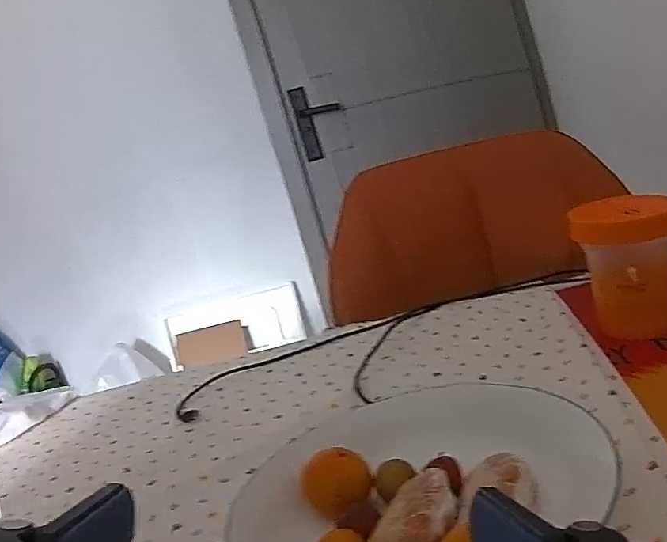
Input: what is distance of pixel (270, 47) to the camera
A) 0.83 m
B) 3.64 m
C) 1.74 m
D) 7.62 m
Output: C
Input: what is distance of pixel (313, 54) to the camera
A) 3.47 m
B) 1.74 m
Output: B
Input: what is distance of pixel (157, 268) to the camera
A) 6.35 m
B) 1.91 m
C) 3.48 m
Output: B
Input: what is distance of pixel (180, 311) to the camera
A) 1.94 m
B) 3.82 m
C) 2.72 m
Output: A
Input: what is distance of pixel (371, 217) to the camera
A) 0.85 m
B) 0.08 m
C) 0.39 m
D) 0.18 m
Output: A
